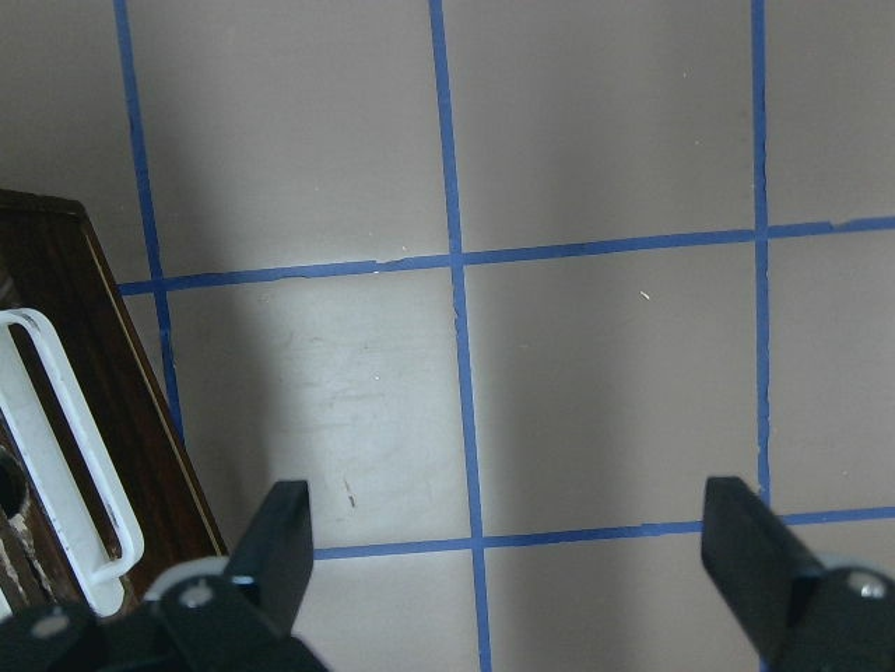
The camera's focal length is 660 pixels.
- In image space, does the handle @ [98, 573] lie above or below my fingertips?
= below
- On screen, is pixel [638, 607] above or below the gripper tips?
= below
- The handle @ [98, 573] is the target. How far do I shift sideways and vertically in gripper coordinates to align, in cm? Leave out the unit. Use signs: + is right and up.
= [-22.2, -14.0]
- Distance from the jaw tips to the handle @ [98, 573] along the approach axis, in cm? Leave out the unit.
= 18.3
